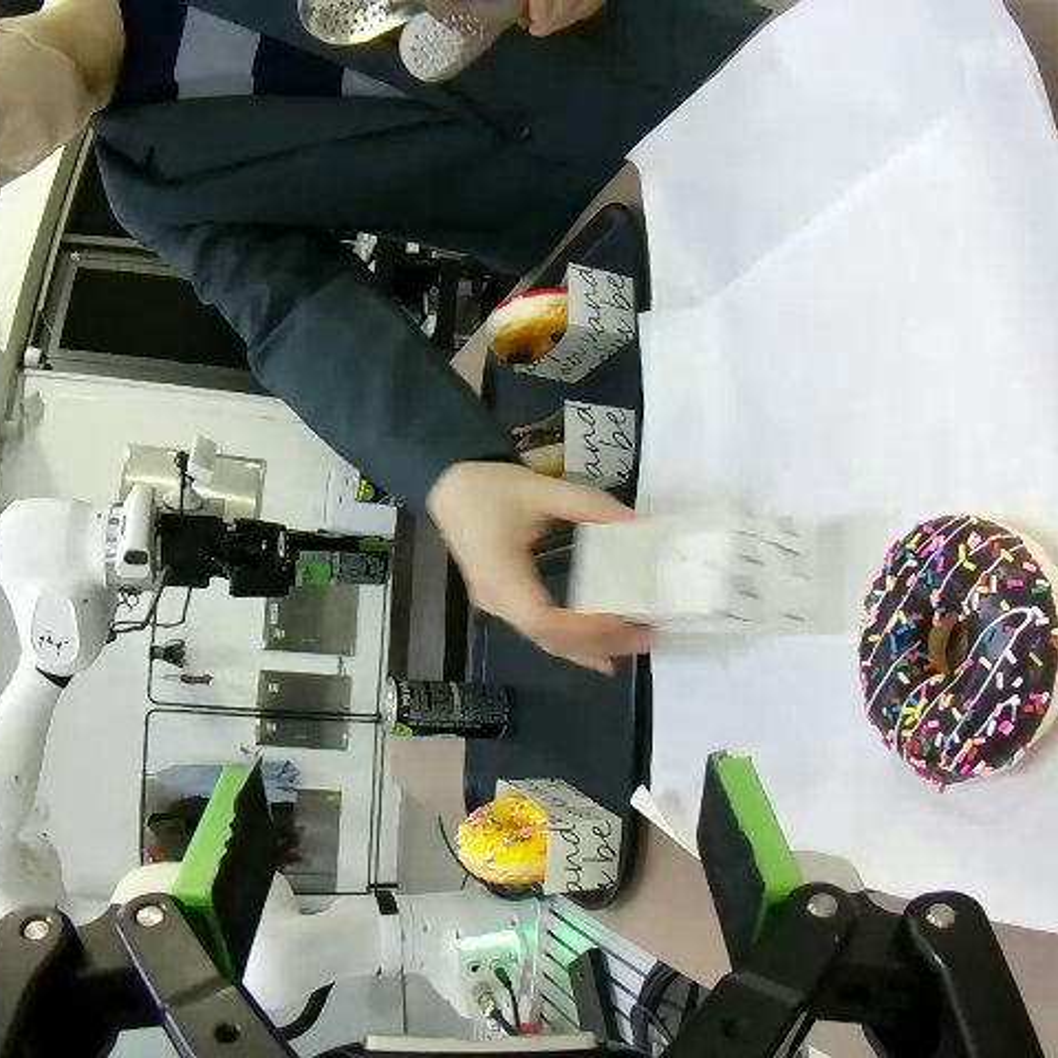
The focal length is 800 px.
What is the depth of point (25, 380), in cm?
379.9
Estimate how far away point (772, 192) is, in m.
0.370
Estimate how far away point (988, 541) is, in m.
0.217
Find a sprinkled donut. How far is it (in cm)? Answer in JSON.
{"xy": [968, 633], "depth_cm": 22.6}
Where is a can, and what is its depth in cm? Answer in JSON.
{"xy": [419, 706], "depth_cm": 66.6}
